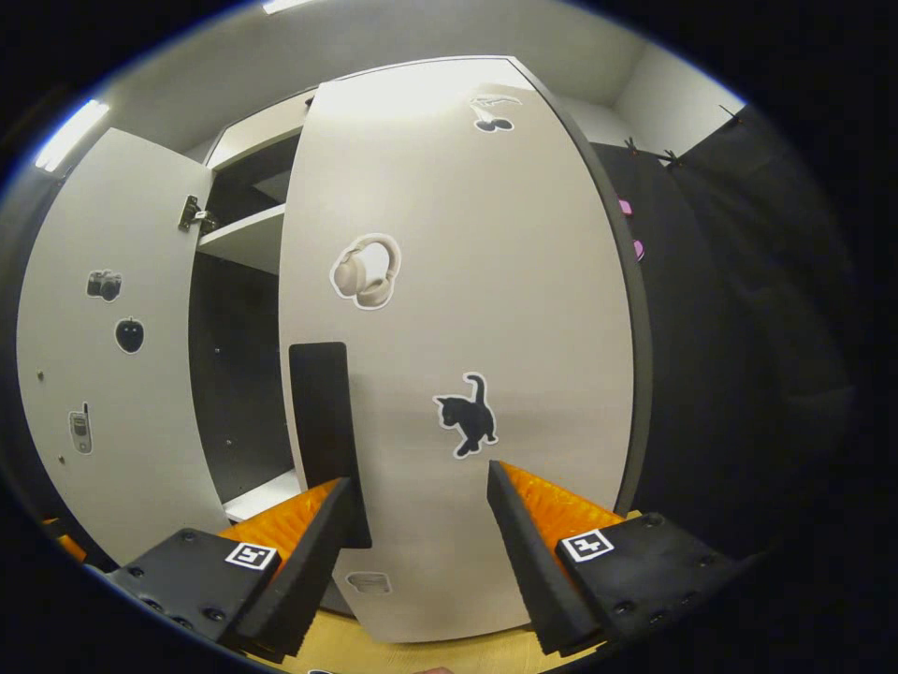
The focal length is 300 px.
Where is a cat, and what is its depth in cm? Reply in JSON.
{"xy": [466, 413], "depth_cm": 18.4}
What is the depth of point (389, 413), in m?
0.191
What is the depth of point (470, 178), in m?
0.189
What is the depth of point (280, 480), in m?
0.469
